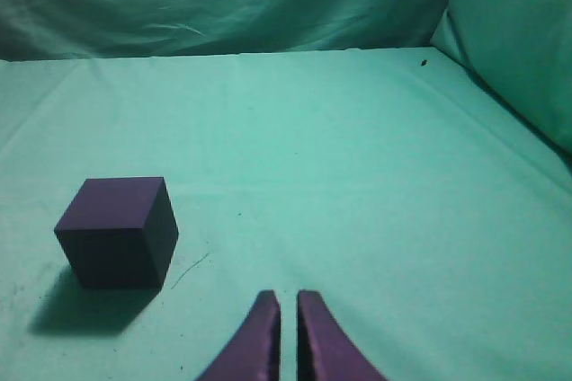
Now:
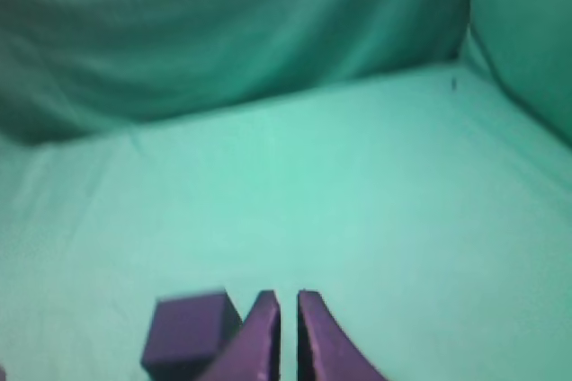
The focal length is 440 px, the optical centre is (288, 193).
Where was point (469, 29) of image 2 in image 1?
[445, 14]
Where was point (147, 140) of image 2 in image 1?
[107, 69]
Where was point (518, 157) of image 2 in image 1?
[476, 125]
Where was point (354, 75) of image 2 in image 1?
[330, 46]
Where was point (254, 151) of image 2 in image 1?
[218, 91]
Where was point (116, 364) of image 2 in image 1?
[29, 250]
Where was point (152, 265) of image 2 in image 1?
[89, 171]
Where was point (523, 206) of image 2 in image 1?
[475, 162]
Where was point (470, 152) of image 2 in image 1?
[432, 116]
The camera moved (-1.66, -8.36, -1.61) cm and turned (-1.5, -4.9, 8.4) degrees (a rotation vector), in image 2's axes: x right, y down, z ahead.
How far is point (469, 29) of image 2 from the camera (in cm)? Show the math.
Same point in image 1: (445, 14)
Lens distortion: small
With the camera's turn undone = (445, 14) rotated by (1.5, 4.9, -8.4) degrees = (460, -31)
Shift in y = -31 - 29 = -60 px
Pixels from centre = -31 - 193 = -224 px
Depth = (focal length · move down - pixels from centre · move ahead) / shift = (440 · (-8.36) - (-224) · (-1.61)) / (-60) = (-3678.4 - 360.64) / (-60) = -4039.04 / (-60) = 67.3 cm
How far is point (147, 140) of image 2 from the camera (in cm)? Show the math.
Same point in image 1: (107, 69)
Lens distortion: small
With the camera's turn undone = (107, 69) rotated by (1.5, 4.9, -8.4) degrees = (132, 85)
Shift in y = 85 - 140 = -55 px
Pixels from centre = 85 - 193 = -108 px
Depth = (focal length · move down - pixels from centre · move ahead) / shift = (440 · (-8.36) - (-108) · (-1.61)) / (-55) = (-3678.4 - 173.88) / (-55) = -3852.28 / (-55) = 70.0 cm
